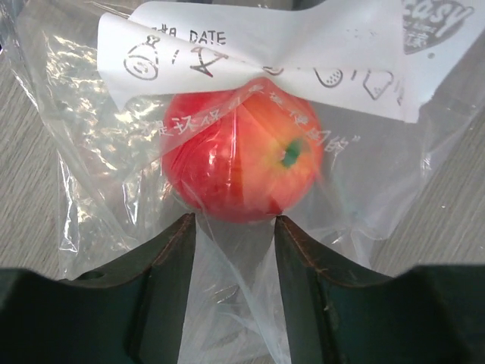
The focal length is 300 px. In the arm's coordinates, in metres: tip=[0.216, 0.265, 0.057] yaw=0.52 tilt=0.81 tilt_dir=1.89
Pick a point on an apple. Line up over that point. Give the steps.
Apple: pixel (246, 167)
Spot straight below the gripper: (234, 221)
Error right in the image ≈ -0.001 m
Error up in the image ≈ 0.028 m
Image right, in the arm's axes = (cos(yaw), sin(yaw)) = (cos(0.52), sin(0.52)) = (0.868, 0.497)
Image up, in the arm's axes = (-sin(yaw), cos(yaw)) = (-0.497, 0.868)
Move = error right × image right + error up × image up = -0.001 × (0.868, 0.497) + 0.028 × (-0.497, 0.868) = (-0.015, 0.024) m
New position = tip + move = (0.216, 0.265) + (-0.015, 0.024) = (0.201, 0.289) m
Length of the move = √((-0.015)² + 0.024²) = 0.028 m
Lined up already (within 0.02 m)? 0.028 ≥ 0.02, so no
